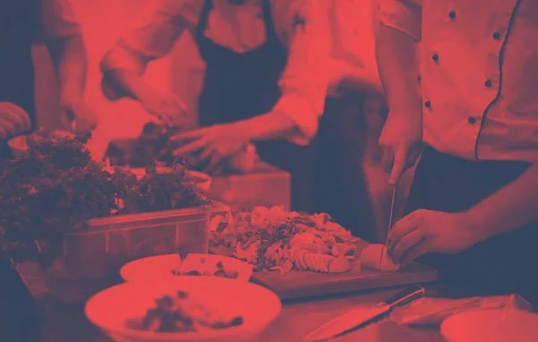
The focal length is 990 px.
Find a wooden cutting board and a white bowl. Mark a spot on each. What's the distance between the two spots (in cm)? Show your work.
Wooden cutting board: pixel (336, 280), depth ≈ 165.4 cm
White bowl: pixel (174, 262), depth ≈ 162.7 cm
Difference in the image plane ≈ 27.1 cm
Depth difference = 165.4 - 162.7 = 2.7 cm
Total distance = √(difference in the image plane² + depth difference²) = √(27.1² + 2.7²) = 27.2 cm
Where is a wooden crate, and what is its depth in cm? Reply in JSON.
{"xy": [255, 188], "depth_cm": 242.7}
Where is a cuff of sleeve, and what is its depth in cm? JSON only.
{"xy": [299, 117], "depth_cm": 246.6}
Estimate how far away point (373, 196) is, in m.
2.231
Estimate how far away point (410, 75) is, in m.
1.960
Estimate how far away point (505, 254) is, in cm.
175.8
